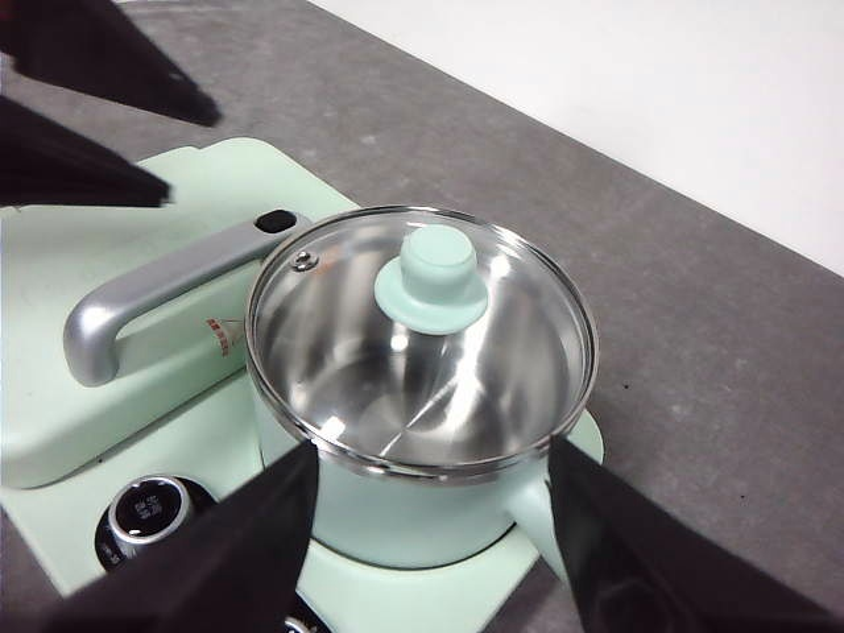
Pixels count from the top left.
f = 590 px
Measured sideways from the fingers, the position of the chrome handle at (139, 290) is 13.8 cm left.
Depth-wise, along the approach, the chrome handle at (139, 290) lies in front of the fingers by 16.1 cm.
